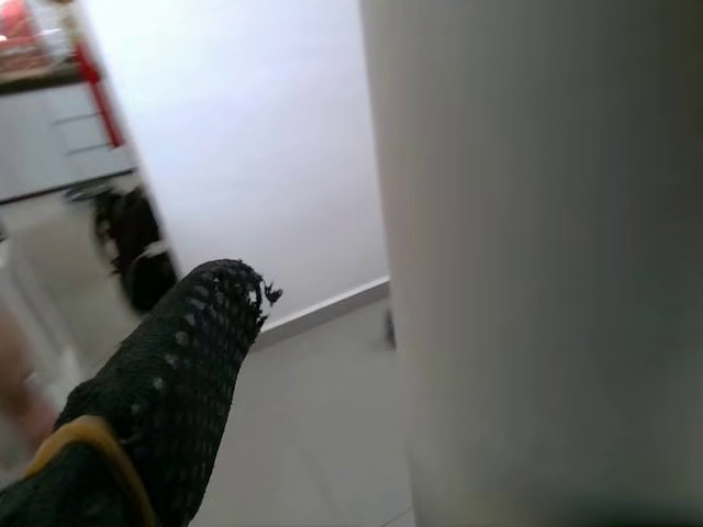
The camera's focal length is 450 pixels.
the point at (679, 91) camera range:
125 mm.
